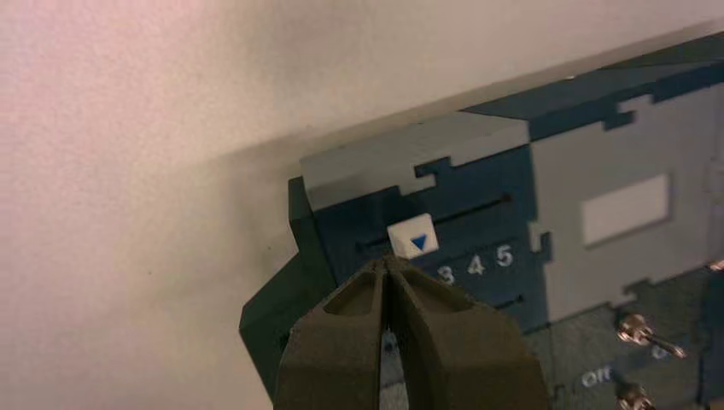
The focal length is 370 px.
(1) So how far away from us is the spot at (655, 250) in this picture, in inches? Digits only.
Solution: 7.6
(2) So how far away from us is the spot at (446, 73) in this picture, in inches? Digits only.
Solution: 9.1
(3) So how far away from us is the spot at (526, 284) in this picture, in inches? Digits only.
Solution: 7.2
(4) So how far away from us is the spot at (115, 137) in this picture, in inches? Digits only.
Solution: 8.1
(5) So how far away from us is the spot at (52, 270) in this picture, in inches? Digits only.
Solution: 8.7
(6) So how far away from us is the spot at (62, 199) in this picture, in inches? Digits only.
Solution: 8.3
